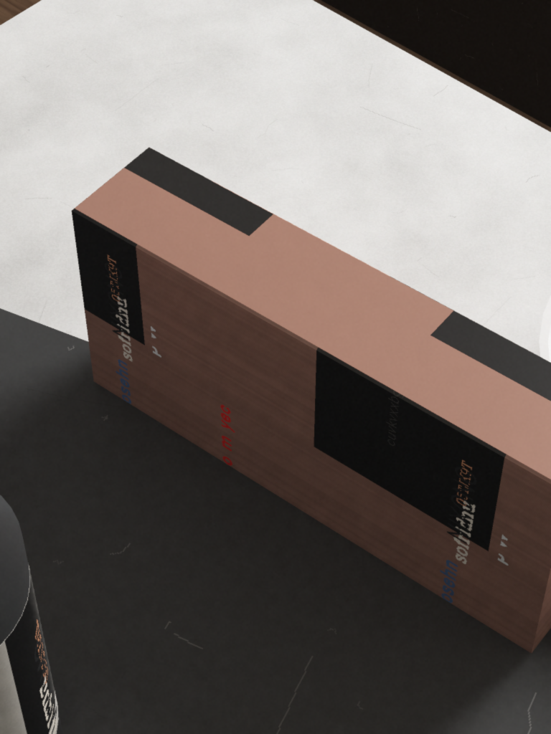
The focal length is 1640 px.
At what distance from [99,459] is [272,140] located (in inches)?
7.00

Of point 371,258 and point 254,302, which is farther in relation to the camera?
point 371,258

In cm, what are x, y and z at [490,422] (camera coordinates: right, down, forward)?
(6.2, 1.6, 47.1)

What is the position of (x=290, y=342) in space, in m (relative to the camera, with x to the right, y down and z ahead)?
(0.005, -0.007, 0.496)

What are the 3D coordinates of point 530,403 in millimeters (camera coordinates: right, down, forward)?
(74, 11, 476)

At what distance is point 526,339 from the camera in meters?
0.609

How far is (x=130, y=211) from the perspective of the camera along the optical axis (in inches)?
20.79

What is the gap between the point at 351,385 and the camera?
490 millimetres

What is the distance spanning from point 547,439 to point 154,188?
0.514ft

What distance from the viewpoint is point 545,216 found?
2.138 ft

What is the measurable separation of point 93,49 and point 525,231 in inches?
8.33

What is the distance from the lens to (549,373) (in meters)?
0.483

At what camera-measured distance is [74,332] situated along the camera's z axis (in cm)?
61.2

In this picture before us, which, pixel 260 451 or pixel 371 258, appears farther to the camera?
pixel 371 258

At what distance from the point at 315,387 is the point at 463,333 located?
0.048 meters

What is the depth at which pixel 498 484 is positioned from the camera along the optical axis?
1.555 feet

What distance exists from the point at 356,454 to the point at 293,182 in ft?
0.605

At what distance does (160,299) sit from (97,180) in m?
0.151

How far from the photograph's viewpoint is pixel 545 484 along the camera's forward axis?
0.459m

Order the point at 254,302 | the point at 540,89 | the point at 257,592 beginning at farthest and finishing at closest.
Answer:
1. the point at 540,89
2. the point at 257,592
3. the point at 254,302

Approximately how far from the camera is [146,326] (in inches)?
21.48

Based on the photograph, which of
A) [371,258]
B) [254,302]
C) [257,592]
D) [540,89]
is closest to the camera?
[254,302]

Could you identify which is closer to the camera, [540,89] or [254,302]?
[254,302]
